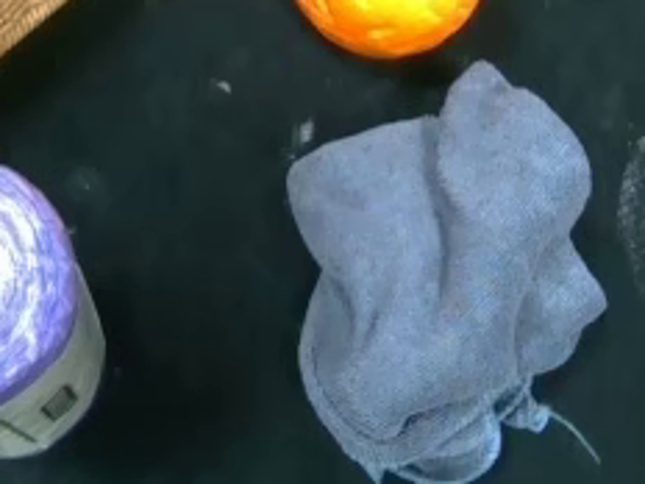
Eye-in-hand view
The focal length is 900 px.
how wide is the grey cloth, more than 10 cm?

No

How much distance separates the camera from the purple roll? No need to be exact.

Around 19 cm.

